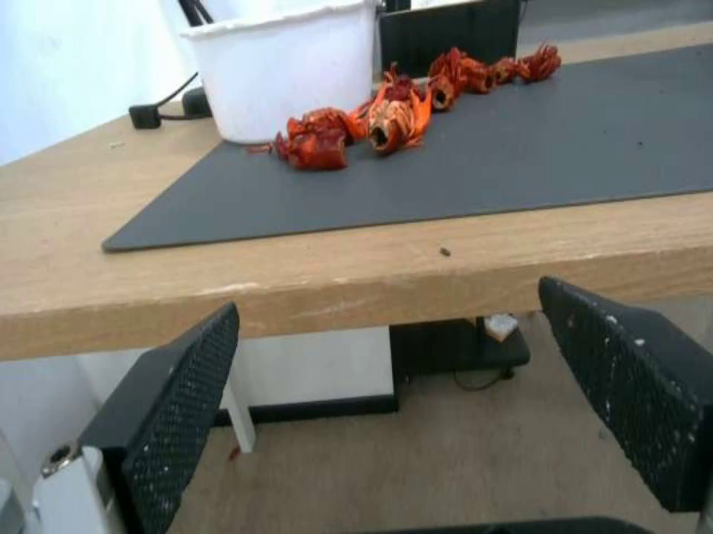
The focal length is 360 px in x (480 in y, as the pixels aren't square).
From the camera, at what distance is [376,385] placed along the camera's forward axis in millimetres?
1108

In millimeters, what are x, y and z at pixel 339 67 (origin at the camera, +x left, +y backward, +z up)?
(15, -357, 153)

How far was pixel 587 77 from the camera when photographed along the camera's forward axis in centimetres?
43.4

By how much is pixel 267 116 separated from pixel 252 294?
22.4cm

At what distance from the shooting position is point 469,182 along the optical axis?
9.41 inches

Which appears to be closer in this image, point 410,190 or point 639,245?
point 639,245

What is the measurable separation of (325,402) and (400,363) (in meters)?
0.26

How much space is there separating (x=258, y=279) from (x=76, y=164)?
0.40 meters

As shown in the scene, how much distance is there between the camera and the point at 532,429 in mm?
1032

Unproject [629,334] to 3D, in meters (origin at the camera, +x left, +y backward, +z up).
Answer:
(-0.062, -0.081, -0.010)

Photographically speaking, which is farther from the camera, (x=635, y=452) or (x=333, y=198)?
(x=333, y=198)

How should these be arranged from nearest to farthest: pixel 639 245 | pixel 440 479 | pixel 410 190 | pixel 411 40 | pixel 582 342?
pixel 582 342
pixel 639 245
pixel 410 190
pixel 411 40
pixel 440 479

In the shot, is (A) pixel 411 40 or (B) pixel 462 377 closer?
(A) pixel 411 40

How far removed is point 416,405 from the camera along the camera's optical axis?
1143 mm

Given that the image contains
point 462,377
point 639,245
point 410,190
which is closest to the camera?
point 639,245

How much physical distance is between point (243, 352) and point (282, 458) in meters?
0.26

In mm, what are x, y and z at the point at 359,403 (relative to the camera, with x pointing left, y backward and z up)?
(-16, -1128, -305)

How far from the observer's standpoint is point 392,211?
0.22 meters

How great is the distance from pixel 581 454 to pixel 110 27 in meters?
1.34

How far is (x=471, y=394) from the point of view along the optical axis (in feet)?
3.77

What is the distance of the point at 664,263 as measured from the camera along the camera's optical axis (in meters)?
0.16

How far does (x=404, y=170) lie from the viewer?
0.27 metres

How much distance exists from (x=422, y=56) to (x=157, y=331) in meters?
0.54
